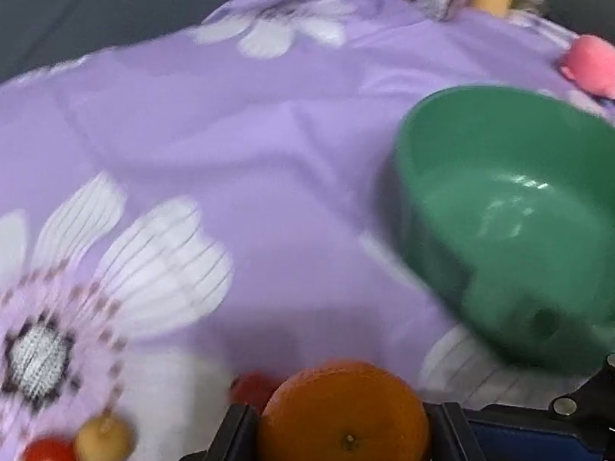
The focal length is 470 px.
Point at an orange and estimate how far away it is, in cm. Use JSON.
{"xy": [345, 435], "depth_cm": 10.0}
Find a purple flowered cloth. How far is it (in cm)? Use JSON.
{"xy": [131, 228], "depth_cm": 23.7}
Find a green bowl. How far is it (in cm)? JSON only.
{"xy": [567, 248], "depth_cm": 30.6}
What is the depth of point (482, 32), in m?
0.588
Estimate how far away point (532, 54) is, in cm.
57.5
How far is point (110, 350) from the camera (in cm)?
21.4
